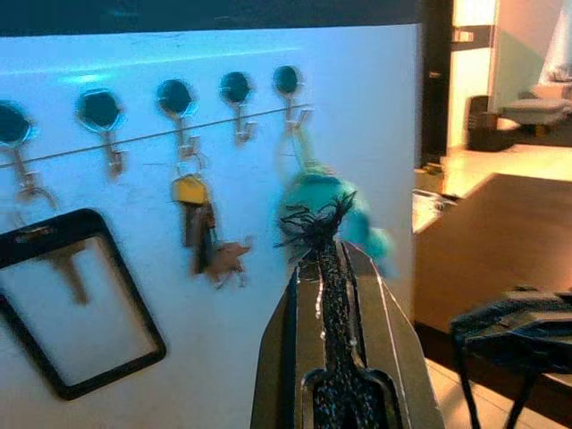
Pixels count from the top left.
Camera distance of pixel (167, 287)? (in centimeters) 22.2 centimetres
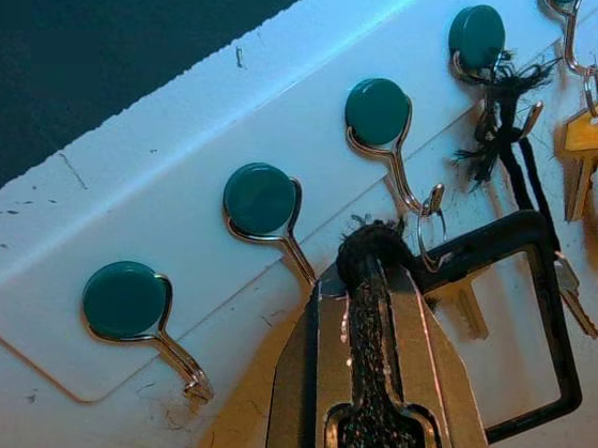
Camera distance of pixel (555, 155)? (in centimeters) 16.7 centimetres
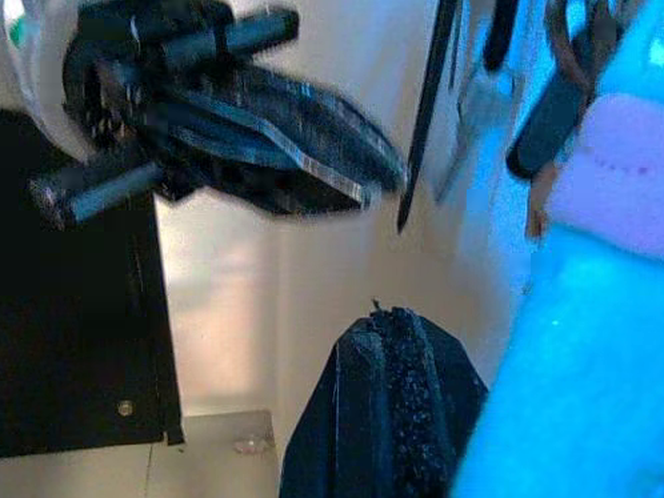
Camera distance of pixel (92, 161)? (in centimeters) 15.5 centimetres
